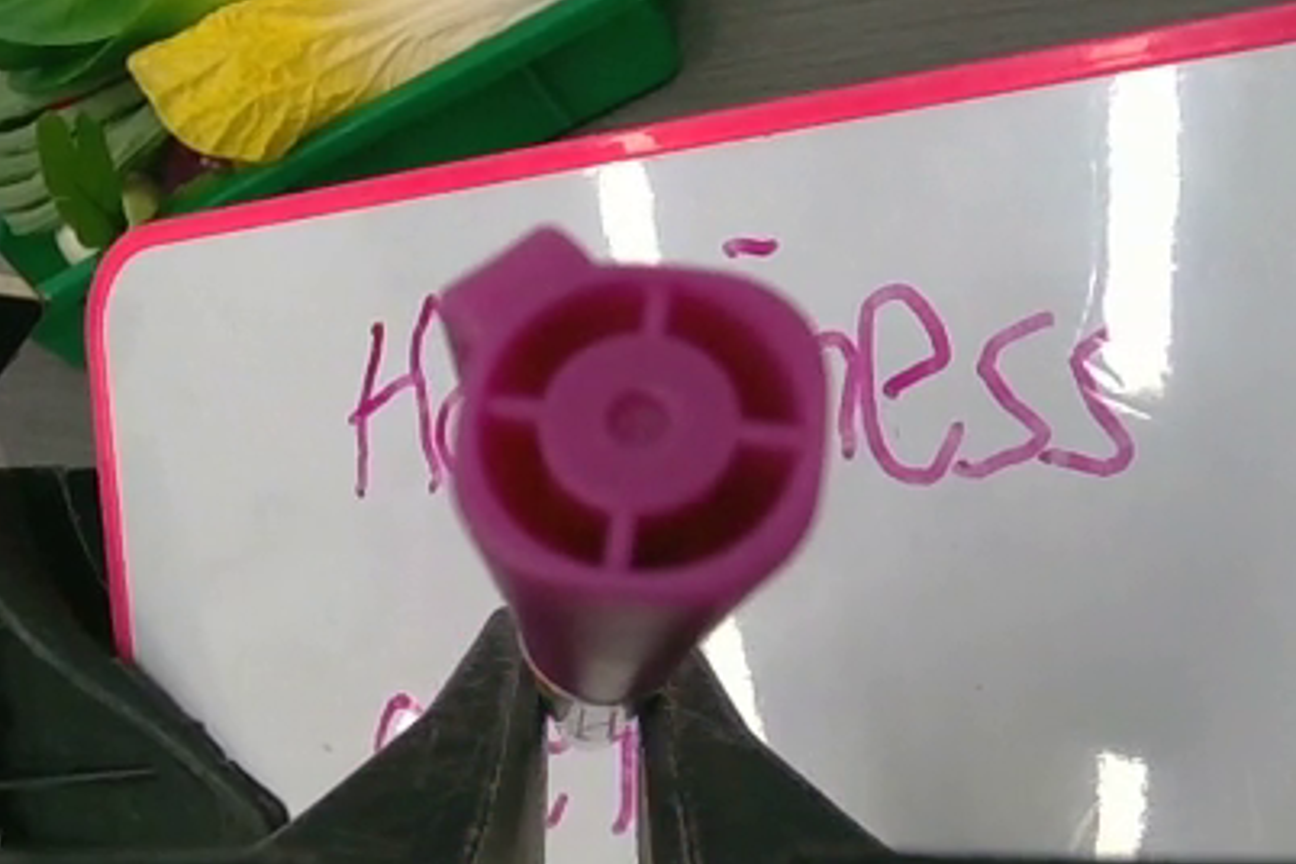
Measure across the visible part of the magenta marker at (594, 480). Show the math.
True size ≈ 1.4 cm
Endpoints: (456, 493), (818, 461)
Apparent size = √((818 − 456)² + (493 − 461)²) = 363 px
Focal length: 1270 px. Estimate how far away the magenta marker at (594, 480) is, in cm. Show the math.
Depth = focal length × true size ÷ apparent size = 1270 × 1.4 ÷ 363 = 4.9 cm
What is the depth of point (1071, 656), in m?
0.203
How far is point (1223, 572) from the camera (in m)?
0.190
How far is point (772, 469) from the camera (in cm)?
4.9
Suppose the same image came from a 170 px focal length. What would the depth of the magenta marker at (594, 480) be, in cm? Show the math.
Depth = focal length × true size ÷ apparent size = 170 × 1.4 ÷ 363 = 0.7 cm
